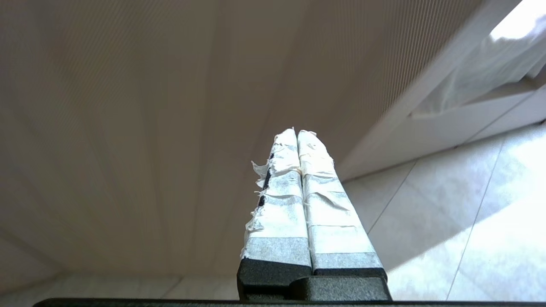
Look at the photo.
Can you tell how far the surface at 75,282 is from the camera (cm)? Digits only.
69.7
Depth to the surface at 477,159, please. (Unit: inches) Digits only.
55.1
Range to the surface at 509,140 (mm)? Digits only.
1561
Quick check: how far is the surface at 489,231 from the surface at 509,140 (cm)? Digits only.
71.8
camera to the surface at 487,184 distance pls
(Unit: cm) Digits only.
131.2
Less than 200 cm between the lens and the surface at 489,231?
Yep.
